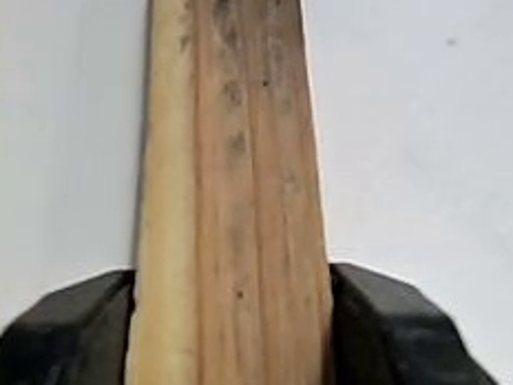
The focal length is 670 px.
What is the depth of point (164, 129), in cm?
10.4
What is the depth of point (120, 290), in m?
0.090
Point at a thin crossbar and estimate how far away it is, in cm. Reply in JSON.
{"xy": [224, 116], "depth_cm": 10.5}
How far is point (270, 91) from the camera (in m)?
0.107
